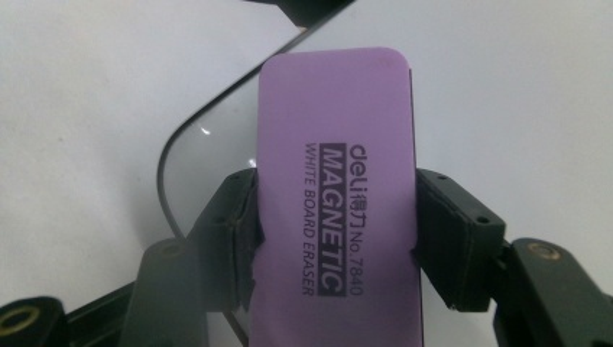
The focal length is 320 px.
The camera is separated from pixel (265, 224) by 0.09 metres.
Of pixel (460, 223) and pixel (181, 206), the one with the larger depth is pixel (181, 206).
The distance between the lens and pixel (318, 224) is 0.08 metres.
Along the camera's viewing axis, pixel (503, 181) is 0.12 metres out.
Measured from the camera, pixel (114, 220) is 0.14 metres away.
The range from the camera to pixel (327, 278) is 0.08 metres.
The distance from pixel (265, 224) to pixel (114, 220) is 0.10 metres.
